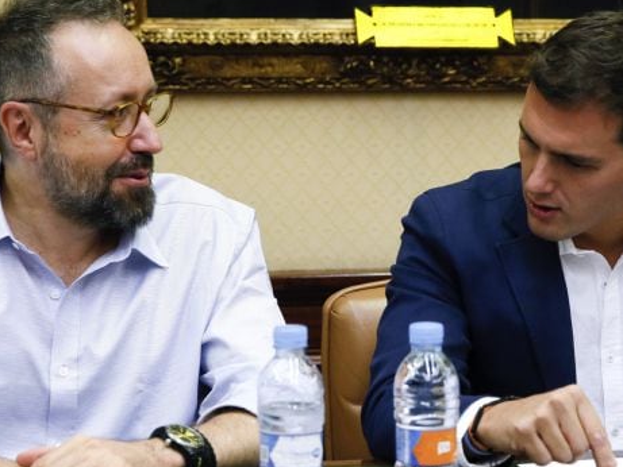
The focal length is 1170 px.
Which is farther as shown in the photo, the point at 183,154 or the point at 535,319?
the point at 183,154

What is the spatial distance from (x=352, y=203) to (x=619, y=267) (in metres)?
1.24

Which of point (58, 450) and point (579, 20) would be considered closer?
point (58, 450)

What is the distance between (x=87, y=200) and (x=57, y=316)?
193 millimetres

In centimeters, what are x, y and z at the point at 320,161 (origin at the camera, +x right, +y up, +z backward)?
(3, 19, -309)

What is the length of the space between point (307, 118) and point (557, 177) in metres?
1.30

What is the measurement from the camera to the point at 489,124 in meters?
3.13

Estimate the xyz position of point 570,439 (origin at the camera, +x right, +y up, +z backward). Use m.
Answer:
(0.32, -0.25, -1.42)

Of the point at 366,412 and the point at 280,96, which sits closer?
the point at 366,412

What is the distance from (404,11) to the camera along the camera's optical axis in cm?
299

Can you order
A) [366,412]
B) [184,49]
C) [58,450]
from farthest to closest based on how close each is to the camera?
[184,49] > [366,412] > [58,450]

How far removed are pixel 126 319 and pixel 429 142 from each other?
4.60 ft

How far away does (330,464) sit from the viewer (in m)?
1.62

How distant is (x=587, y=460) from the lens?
63.1 inches

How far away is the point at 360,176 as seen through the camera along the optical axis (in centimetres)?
312

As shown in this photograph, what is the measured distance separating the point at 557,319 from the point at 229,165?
1354 mm

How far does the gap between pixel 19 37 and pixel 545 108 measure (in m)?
0.86

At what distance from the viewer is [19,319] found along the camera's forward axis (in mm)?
1902

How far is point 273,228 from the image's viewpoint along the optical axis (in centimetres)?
311

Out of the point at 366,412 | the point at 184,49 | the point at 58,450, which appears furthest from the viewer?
the point at 184,49

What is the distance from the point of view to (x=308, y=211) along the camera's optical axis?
3.11m

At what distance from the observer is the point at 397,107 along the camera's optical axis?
3100mm

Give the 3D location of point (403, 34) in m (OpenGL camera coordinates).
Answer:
(0.23, 0.51, -2.99)
